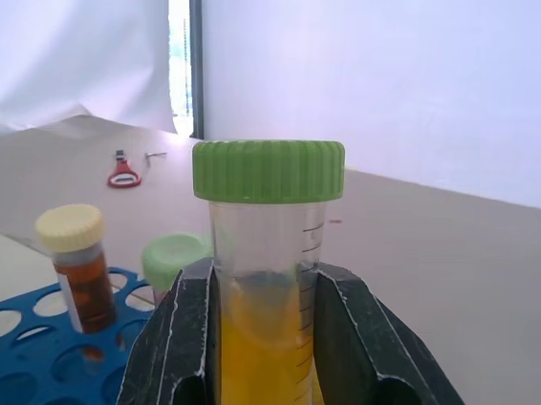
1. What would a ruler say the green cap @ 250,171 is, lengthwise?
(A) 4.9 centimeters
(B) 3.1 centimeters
B
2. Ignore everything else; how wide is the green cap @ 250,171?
1.2 centimeters
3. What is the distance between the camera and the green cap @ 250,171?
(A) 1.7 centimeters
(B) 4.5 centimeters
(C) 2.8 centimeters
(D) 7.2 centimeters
D
